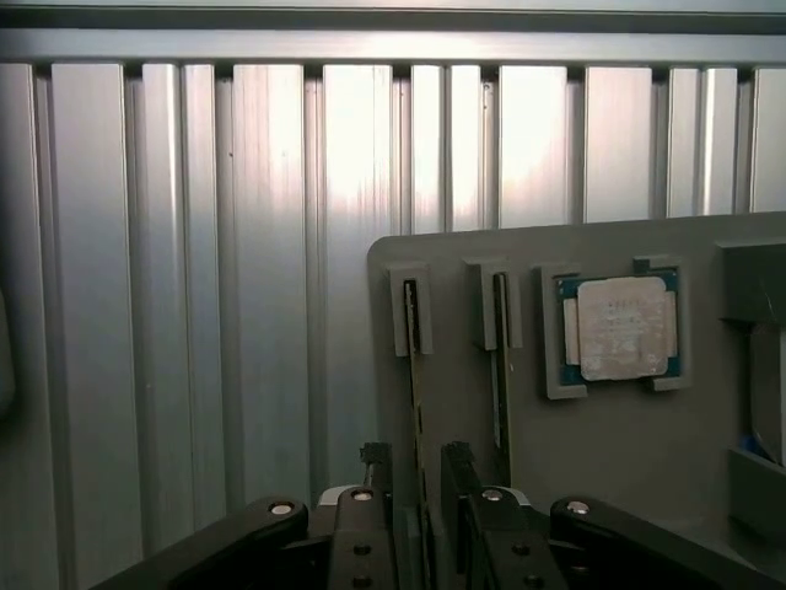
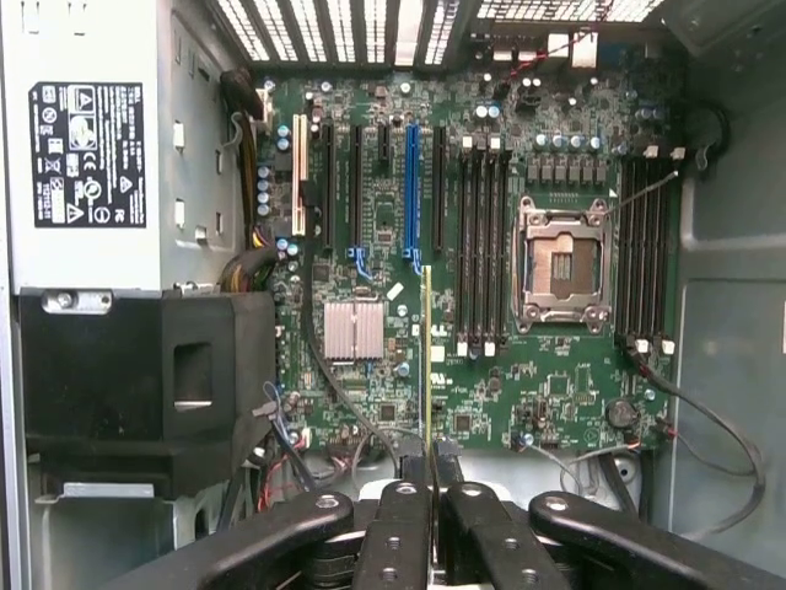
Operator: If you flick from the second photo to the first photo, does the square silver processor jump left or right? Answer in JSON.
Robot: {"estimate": "right"}
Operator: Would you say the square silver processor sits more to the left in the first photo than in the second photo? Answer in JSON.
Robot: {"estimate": "no"}
